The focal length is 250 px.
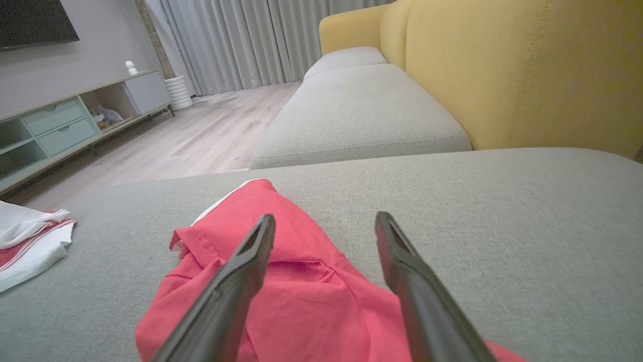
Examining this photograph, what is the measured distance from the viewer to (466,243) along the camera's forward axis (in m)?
0.241

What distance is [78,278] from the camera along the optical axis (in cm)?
29.0

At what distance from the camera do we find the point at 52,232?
0.375 metres

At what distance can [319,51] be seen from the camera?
3.293 metres

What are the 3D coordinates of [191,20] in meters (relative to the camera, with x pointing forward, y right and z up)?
(3.193, -1.722, 2.396)

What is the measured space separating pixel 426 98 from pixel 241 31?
3.433 metres

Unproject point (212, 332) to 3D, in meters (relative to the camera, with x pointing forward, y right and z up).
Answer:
(0.061, -0.027, -0.032)

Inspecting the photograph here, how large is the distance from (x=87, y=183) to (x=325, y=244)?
2097mm

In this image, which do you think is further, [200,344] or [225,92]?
[225,92]

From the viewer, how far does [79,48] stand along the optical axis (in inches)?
83.71

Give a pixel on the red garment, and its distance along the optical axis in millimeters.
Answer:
(301, 282), 179 millimeters

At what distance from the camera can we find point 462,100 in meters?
0.644

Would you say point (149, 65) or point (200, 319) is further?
point (149, 65)

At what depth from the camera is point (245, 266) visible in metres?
0.081

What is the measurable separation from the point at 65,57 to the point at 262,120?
5.898ft

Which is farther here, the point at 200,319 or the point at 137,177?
the point at 137,177

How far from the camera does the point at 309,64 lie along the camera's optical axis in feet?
11.106

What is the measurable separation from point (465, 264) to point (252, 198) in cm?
22.4
